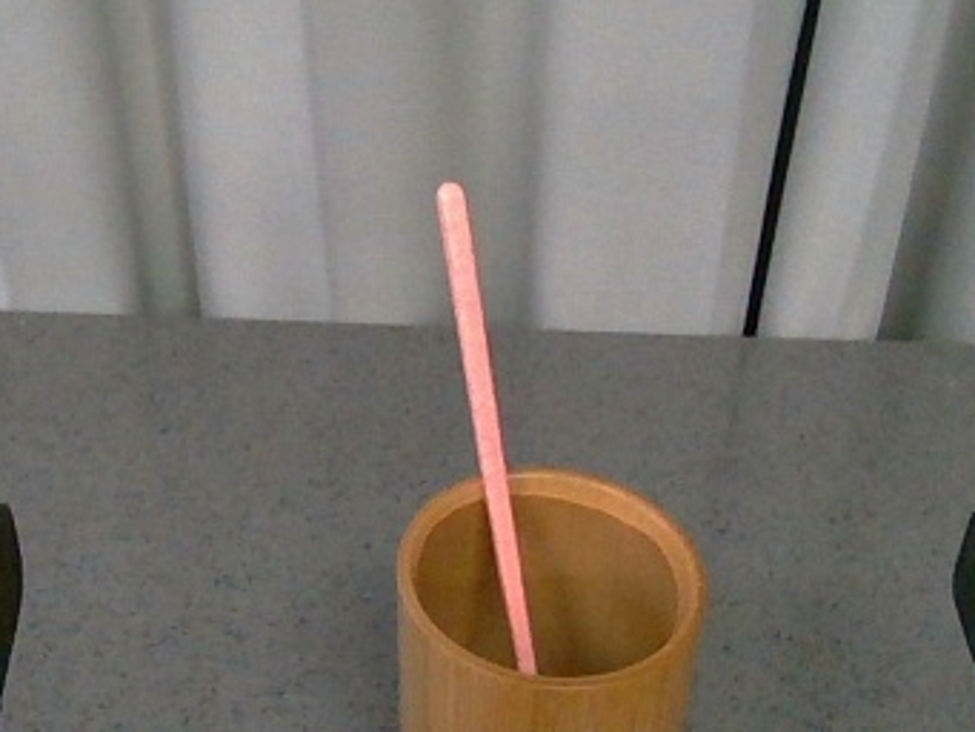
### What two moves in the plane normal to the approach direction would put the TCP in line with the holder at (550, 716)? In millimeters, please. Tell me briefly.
35 millimeters right and 160 millimeters down, roughly.

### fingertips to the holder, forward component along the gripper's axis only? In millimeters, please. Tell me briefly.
Approx. 111 millimeters.

